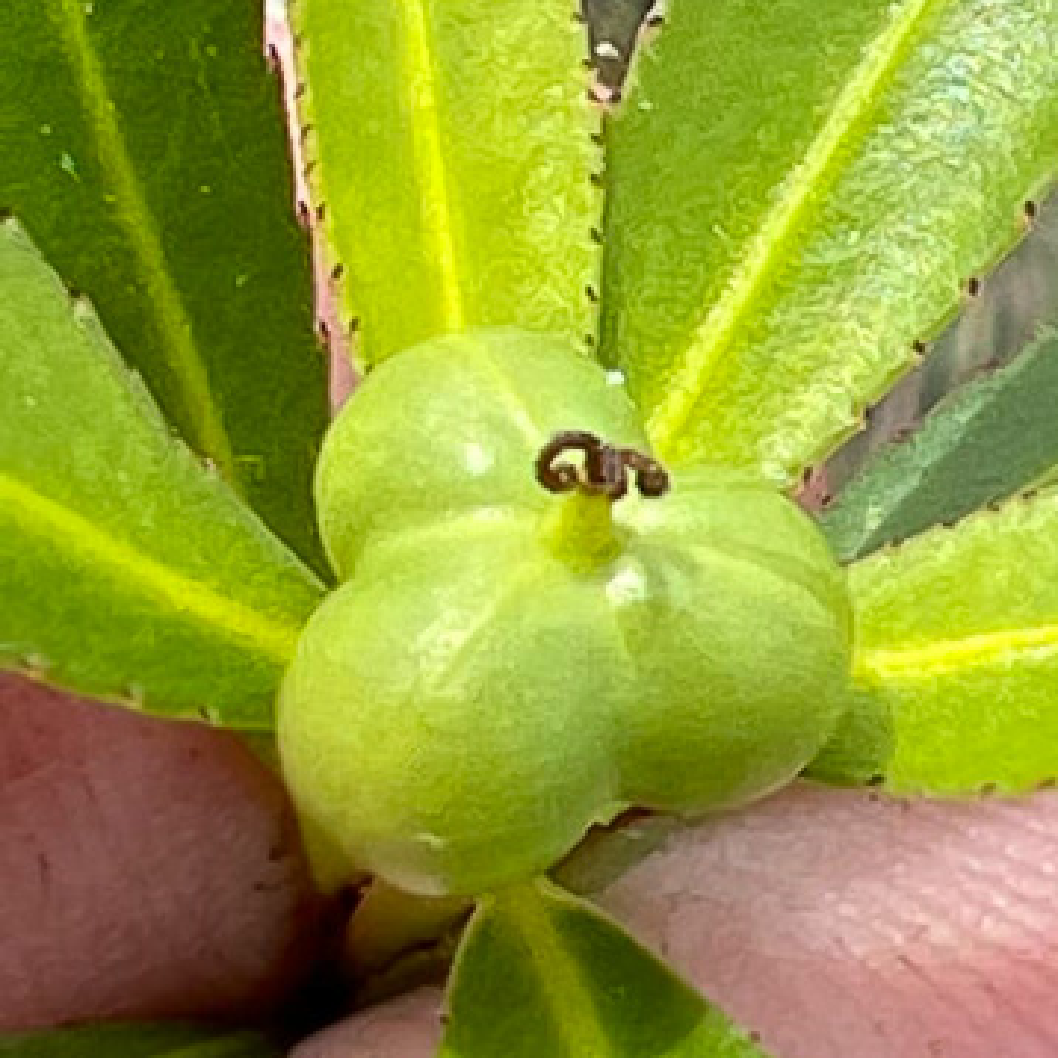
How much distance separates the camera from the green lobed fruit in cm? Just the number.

7.5

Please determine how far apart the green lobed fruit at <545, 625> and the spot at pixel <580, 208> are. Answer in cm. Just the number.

1.8

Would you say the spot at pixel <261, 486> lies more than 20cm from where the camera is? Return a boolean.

False

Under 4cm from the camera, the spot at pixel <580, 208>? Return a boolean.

False

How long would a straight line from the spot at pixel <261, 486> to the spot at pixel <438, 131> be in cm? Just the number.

1.0

